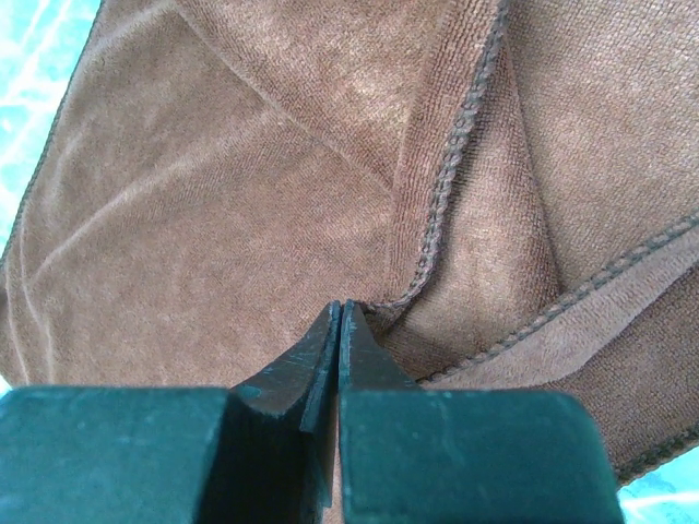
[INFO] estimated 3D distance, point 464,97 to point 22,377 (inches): 12.6
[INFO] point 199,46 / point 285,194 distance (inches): 2.9
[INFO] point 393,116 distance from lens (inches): 5.4
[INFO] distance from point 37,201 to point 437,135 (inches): 9.3
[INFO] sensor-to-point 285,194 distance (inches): 6.7
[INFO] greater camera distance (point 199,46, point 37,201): point 37,201
